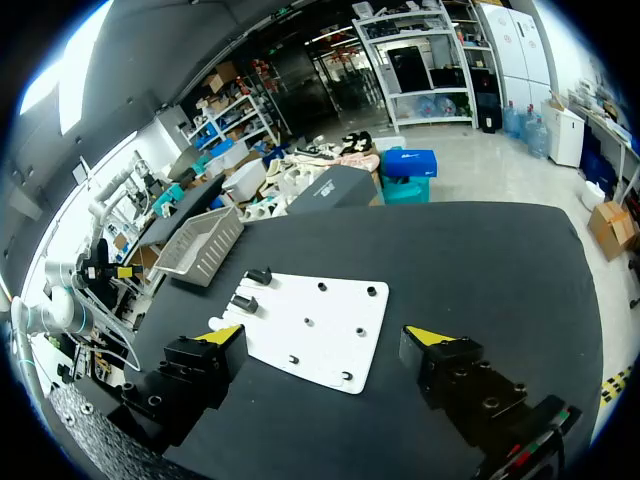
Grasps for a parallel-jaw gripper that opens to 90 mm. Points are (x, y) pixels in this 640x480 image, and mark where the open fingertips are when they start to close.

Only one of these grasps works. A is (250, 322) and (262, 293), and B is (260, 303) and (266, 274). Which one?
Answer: A

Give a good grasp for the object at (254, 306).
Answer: [[245, 321], [251, 291]]

